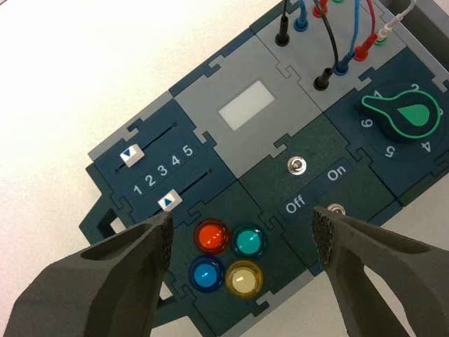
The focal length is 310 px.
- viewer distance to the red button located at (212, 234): 266 millimeters
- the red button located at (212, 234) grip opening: 30 millimeters
